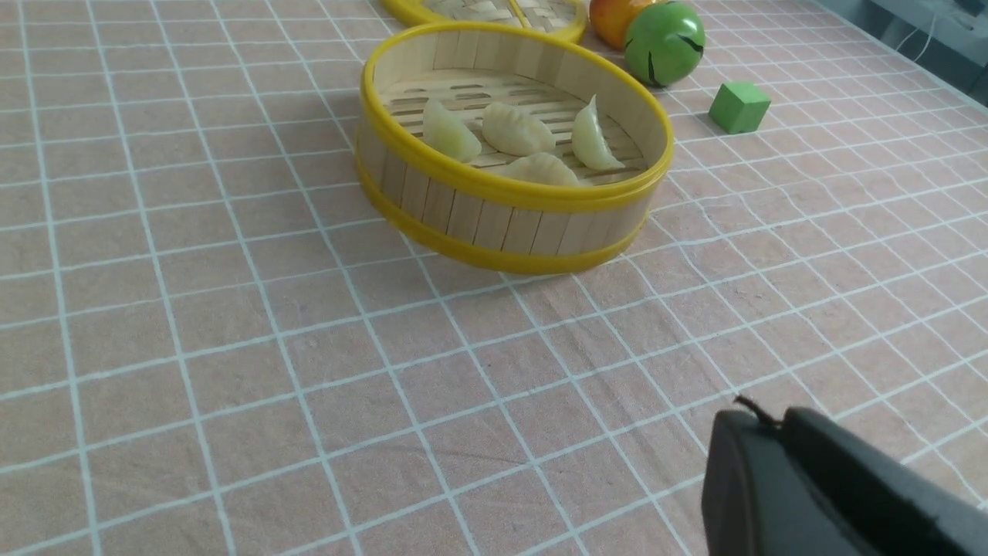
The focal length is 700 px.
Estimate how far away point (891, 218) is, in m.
0.654
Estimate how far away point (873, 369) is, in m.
0.487
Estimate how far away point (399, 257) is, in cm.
45.3
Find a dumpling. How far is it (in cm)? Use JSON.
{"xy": [515, 132], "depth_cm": 48.8}
